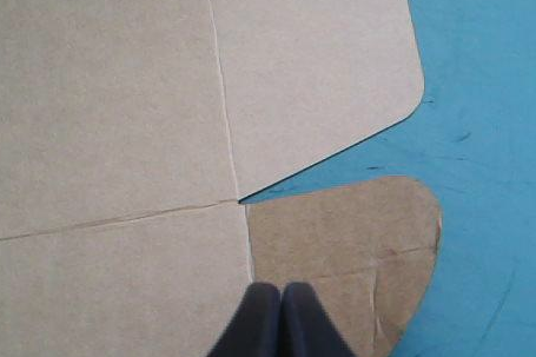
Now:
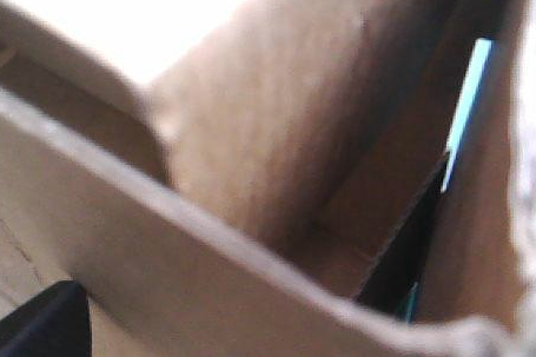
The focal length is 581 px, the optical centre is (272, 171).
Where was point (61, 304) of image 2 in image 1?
on the gripper
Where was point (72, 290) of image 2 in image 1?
on the gripper
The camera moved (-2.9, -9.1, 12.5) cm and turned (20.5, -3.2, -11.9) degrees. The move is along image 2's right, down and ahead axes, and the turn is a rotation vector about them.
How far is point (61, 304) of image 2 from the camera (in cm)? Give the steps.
In image 1: it moves with the camera, so can't triangulate
Estimated depth ≈ 10.6 cm
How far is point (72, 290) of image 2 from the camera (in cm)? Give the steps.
In image 1: it moves with the camera, so can't triangulate
Estimated depth ≈ 11.2 cm
